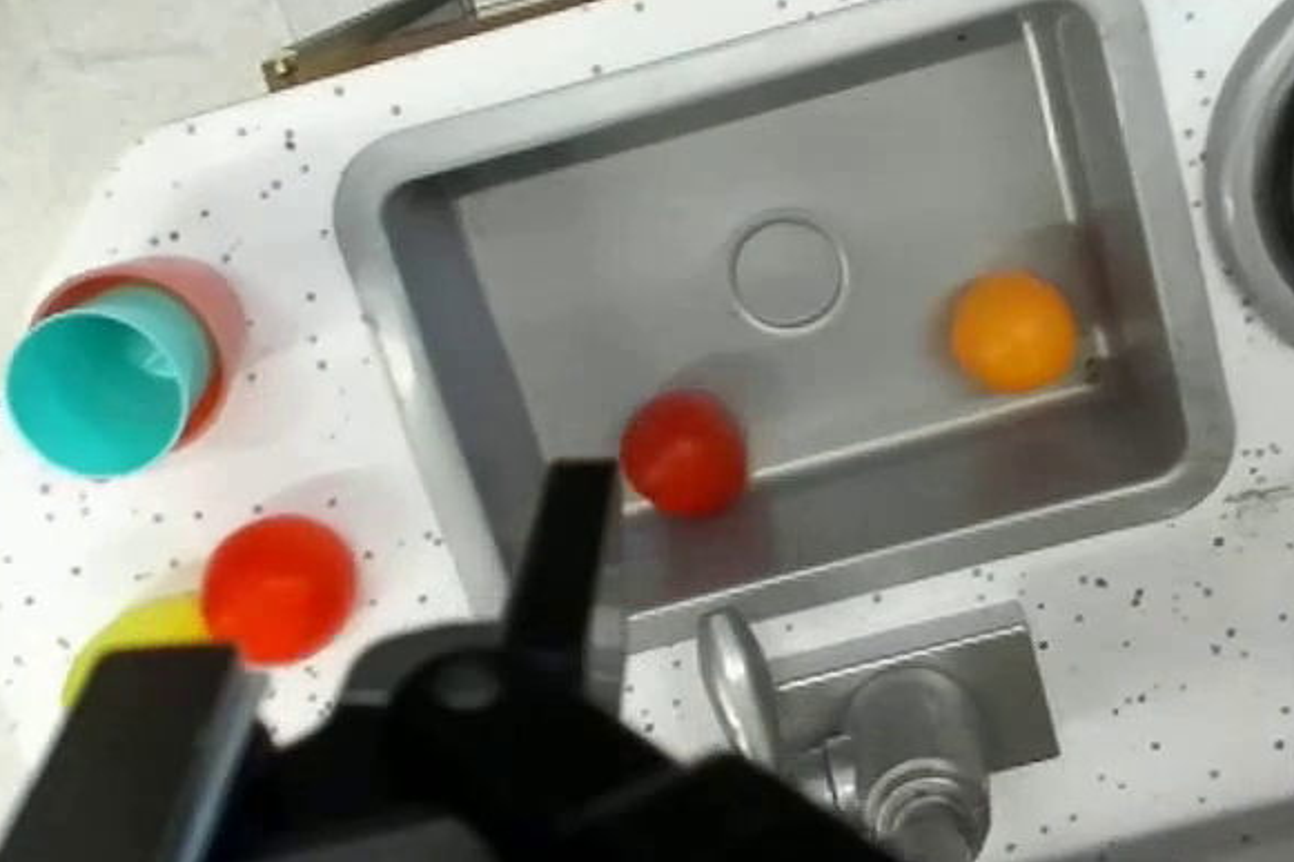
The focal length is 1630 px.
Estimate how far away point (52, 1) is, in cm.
103.2
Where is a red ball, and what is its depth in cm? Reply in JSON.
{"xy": [684, 453], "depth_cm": 55.9}
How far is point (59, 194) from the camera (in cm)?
106.9
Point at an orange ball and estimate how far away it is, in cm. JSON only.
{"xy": [1014, 335], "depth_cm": 54.4}
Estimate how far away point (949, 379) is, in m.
0.580
